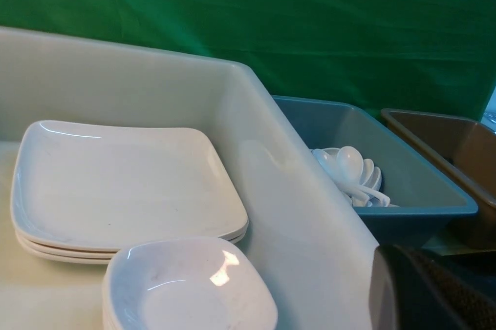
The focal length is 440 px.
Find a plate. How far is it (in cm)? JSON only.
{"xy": [119, 187], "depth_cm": 49.9}
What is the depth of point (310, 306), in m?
0.342
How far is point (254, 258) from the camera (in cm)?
44.9
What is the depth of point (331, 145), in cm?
75.5
